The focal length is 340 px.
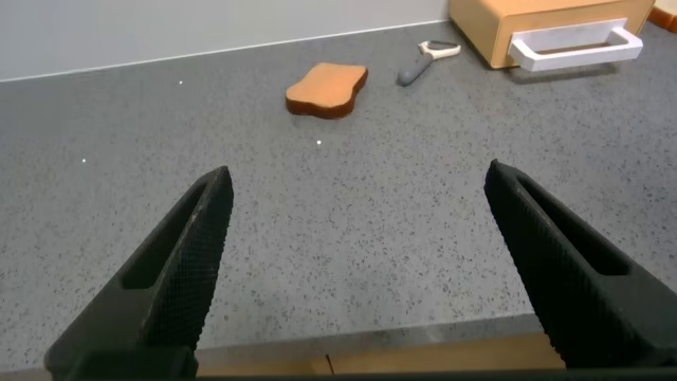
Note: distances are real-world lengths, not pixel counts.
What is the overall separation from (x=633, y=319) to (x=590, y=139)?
1.302 ft

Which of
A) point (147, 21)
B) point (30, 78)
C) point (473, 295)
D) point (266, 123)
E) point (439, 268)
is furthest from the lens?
point (30, 78)

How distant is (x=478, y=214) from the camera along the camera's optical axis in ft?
1.052

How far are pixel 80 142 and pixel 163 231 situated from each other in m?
0.511

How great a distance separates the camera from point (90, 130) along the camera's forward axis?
0.501 metres

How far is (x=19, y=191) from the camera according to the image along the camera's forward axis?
41.8 cm

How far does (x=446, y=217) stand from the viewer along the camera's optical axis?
0.323m

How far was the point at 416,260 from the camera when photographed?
0.294 metres

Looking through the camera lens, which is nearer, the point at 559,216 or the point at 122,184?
the point at 559,216

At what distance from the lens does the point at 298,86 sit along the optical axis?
18.90 inches

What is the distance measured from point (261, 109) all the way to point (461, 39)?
36.1cm

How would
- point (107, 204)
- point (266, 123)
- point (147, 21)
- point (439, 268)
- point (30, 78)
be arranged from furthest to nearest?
point (30, 78) → point (147, 21) → point (266, 123) → point (107, 204) → point (439, 268)

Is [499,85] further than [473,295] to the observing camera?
Yes

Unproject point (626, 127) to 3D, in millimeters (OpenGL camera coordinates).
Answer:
(334, 70, -382)

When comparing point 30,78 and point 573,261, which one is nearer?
point 573,261

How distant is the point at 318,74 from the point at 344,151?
16.0cm

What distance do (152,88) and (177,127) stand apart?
0.152m

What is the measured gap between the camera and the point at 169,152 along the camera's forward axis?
440mm

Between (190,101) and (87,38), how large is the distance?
289mm

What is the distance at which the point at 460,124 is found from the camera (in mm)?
418

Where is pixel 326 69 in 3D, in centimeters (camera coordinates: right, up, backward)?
(-0.8, 17.8, -50.8)

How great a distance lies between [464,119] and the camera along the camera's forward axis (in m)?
0.424

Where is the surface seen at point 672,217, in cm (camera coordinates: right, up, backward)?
(29.8, -2.5, -29.6)
